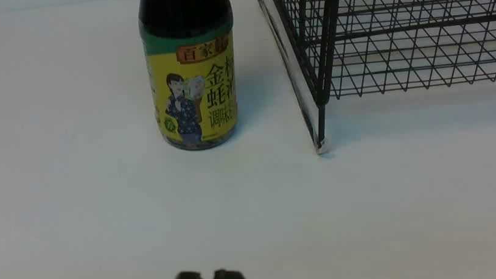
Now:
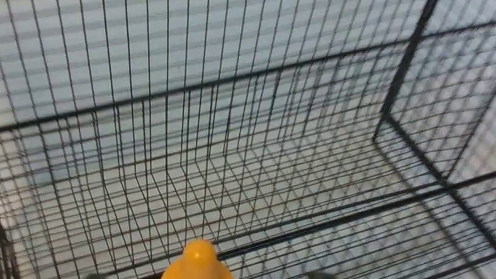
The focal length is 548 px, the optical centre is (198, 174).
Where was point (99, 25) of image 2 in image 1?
out of view
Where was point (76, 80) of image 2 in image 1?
out of view
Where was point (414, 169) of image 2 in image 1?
out of view
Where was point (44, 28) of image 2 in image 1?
out of view
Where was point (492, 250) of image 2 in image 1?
out of view
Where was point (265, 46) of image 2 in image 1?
out of view
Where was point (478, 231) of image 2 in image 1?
out of view
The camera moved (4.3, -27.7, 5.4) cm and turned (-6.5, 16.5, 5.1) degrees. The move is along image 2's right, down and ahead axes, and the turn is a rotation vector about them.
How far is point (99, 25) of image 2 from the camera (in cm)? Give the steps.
In image 1: out of view, so can't triangulate
Estimated depth ≈ 37.2 cm
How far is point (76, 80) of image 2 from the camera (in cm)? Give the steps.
In image 1: out of view, so can't triangulate
Estimated depth ≈ 39.8 cm
